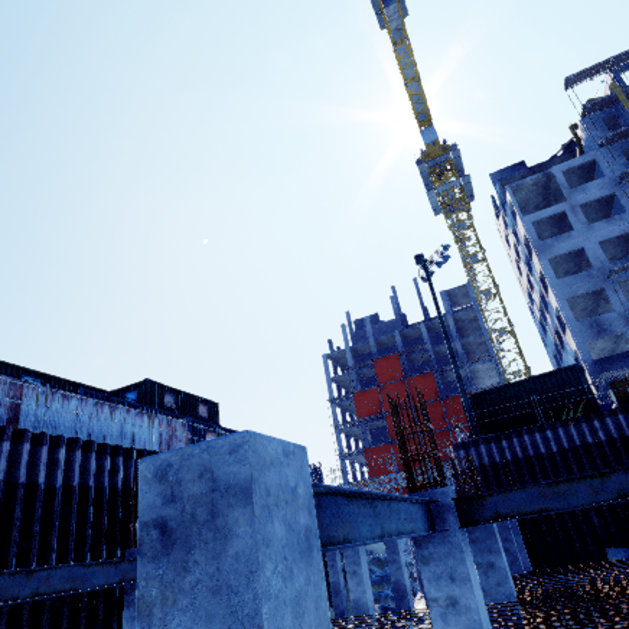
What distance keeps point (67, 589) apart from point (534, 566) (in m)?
19.7

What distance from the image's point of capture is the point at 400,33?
53.5 m

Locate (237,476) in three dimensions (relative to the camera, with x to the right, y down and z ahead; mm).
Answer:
(-327, 691, 1946)

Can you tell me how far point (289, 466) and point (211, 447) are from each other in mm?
422

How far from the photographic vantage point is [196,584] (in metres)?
1.84

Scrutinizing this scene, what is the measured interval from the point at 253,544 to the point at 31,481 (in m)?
11.8

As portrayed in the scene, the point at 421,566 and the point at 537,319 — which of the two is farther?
the point at 537,319

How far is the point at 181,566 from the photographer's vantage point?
6.24ft

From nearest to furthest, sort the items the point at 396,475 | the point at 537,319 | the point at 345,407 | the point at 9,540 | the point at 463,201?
the point at 9,540, the point at 396,475, the point at 537,319, the point at 463,201, the point at 345,407

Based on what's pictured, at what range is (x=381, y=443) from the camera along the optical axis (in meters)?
62.2

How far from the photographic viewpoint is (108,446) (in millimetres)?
13377

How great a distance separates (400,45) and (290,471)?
61.7m

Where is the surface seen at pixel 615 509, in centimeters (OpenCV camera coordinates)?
(1259, 822, 1924)

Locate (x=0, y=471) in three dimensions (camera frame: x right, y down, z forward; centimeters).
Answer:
(-710, 356, 1040)

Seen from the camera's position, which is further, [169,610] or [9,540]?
[9,540]

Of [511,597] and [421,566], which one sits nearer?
[421,566]

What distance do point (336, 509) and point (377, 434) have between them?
225 feet

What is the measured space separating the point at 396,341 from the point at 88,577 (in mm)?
67304

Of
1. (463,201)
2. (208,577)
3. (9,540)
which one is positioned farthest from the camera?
(463,201)

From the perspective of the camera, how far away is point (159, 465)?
213 cm

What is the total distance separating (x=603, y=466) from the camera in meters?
19.9

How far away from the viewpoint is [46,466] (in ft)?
38.0

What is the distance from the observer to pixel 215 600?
5.87ft
